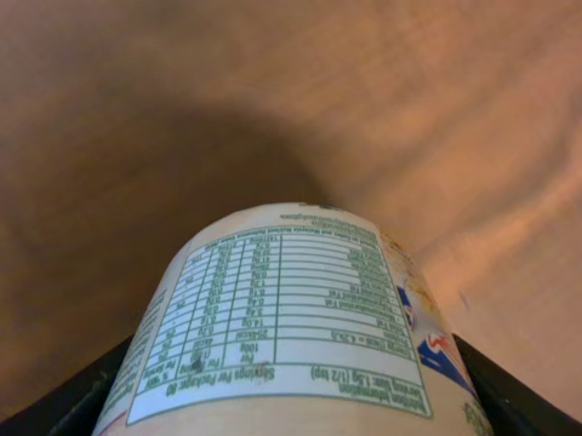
Checking: how far is the point at column 489, row 379 from my camera right now?
Answer:
7.0 cm.
What's the distance between the point at column 239, row 309 and the point at column 104, row 363?
Answer:
3.2 cm.
The point at column 297, row 412 or the point at column 314, row 258: which one is farther away from the camera?
Answer:
The point at column 314, row 258.
